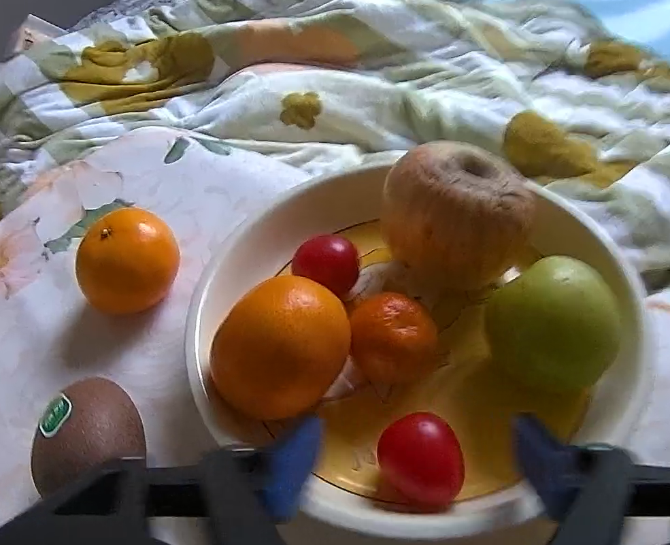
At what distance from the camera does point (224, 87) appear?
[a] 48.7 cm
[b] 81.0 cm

b

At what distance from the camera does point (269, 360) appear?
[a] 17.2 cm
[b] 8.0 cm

a

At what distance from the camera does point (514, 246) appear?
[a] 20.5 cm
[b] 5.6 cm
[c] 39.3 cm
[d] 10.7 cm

a

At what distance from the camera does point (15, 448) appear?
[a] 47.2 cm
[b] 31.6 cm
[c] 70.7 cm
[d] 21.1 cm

d

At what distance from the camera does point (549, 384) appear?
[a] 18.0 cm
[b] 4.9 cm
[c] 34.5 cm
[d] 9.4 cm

a

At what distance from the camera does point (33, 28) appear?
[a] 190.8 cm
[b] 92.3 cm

b

